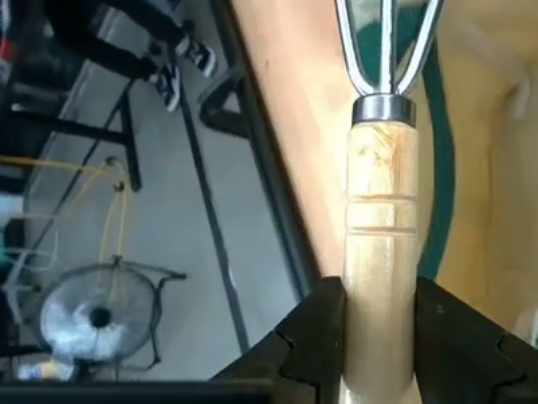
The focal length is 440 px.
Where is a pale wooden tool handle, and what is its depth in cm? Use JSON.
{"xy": [379, 274], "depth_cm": 9.8}
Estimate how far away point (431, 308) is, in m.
0.09
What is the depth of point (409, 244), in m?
0.10
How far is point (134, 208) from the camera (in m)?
2.69
